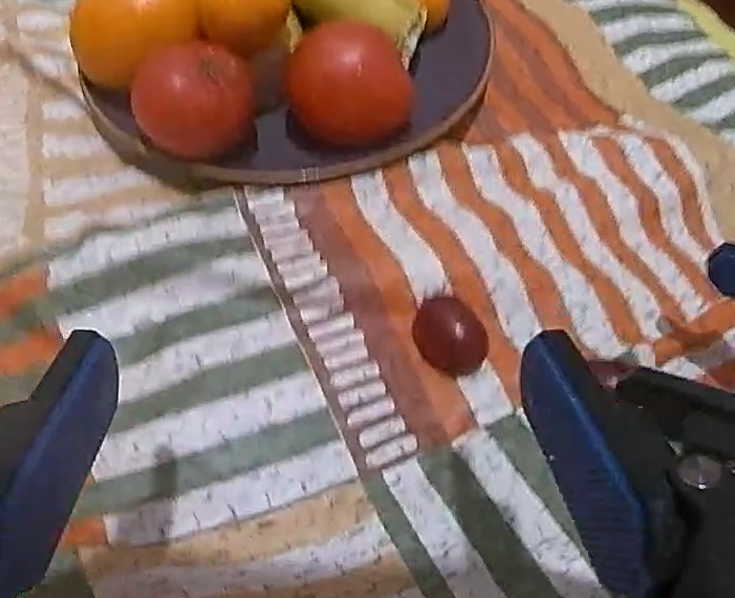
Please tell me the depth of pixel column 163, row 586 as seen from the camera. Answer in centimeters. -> Close to 16.0 cm.
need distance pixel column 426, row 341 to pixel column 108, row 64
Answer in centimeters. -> My estimate is 16.2 cm.
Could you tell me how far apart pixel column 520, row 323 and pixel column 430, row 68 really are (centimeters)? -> It's about 12.8 cm.
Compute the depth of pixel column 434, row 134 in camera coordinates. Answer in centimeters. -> About 24.6 cm.
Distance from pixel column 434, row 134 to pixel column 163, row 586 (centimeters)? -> Roughly 18.7 cm in a straight line.
